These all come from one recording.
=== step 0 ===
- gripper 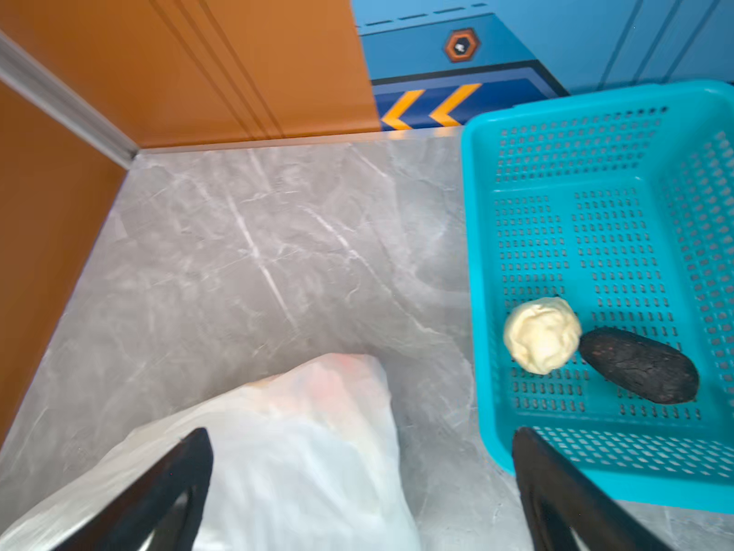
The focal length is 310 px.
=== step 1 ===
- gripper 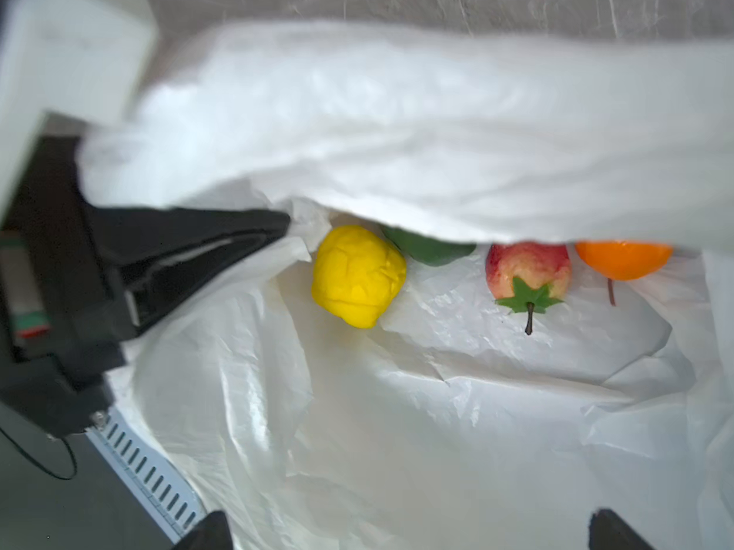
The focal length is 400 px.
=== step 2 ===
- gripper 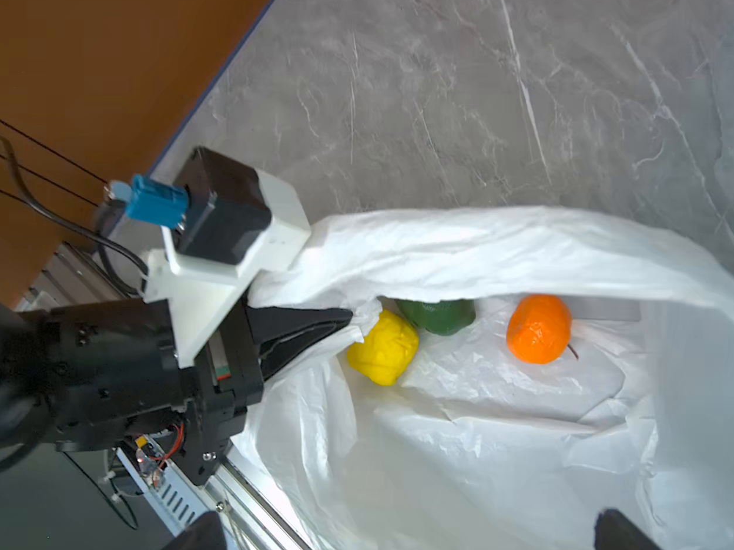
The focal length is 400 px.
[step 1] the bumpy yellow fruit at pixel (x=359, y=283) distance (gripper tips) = 20.0 centimetres
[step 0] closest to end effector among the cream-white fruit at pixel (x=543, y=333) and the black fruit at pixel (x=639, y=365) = the cream-white fruit
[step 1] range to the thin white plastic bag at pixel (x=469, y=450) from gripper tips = 22.1 centimetres
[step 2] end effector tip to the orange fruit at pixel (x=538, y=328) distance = 28.5 centimetres
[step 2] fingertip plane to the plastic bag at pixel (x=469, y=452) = 22.3 centimetres
